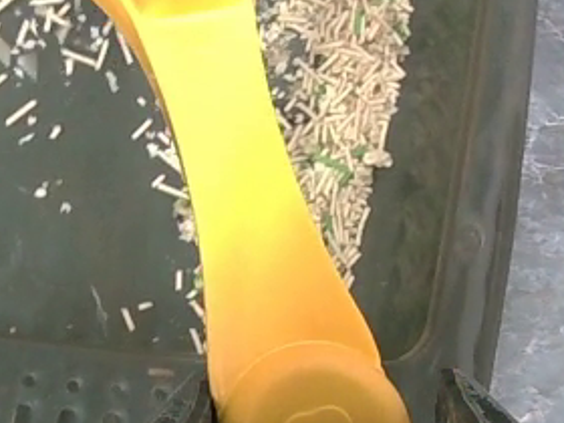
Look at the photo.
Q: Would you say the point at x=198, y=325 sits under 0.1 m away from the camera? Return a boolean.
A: false
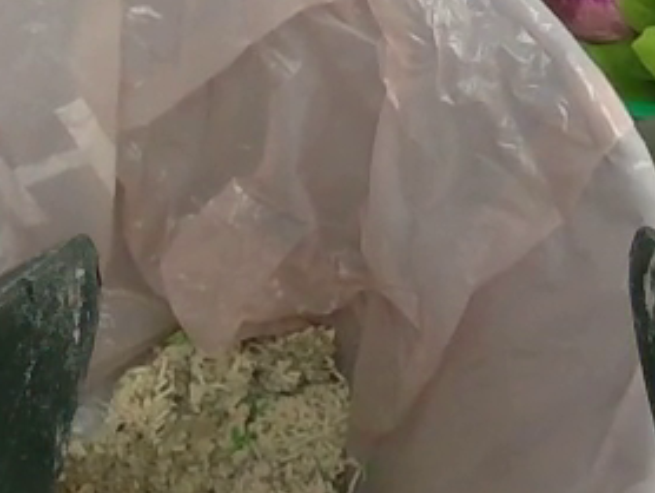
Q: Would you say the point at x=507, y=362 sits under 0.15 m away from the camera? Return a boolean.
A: false
